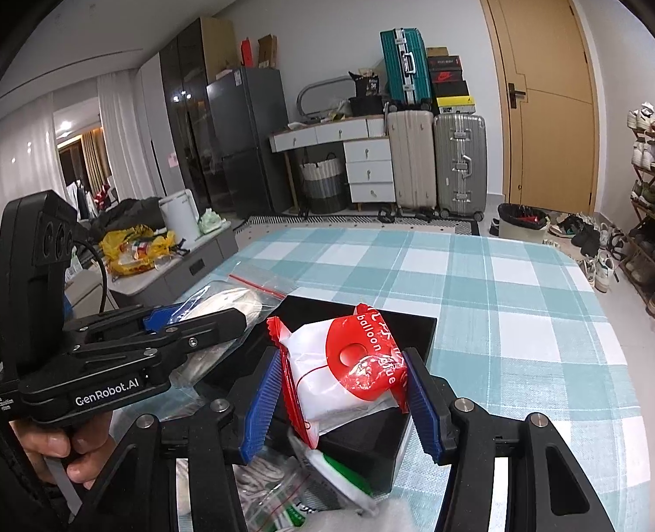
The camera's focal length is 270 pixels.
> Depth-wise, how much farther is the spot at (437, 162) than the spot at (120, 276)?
around 67cm
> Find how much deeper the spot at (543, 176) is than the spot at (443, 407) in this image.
around 150cm
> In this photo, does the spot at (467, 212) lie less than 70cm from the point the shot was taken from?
no
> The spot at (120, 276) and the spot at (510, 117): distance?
around 268cm
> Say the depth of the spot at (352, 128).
around 171cm
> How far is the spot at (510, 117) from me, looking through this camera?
around 149cm
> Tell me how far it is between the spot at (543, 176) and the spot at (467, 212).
around 90cm
